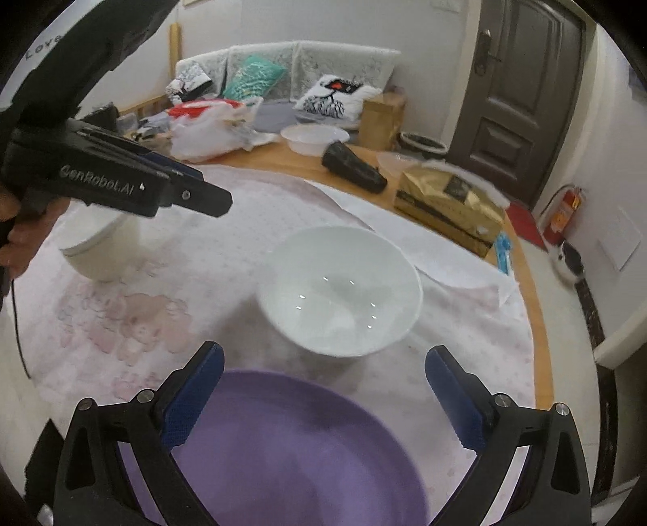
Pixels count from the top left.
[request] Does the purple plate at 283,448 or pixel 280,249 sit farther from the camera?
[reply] Pixel 280,249
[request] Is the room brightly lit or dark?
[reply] Brightly lit
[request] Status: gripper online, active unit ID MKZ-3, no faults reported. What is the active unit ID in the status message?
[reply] MKZ-3
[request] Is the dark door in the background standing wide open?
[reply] No, the door is closed.
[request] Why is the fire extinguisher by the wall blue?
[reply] It's red, not blue.
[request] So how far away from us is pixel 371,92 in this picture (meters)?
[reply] About 1.102 m
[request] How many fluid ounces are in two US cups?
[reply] 16 fluid ounces
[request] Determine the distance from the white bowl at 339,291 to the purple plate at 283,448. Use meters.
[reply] About 0.147 m
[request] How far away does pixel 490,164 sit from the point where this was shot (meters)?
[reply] About 1.454 m
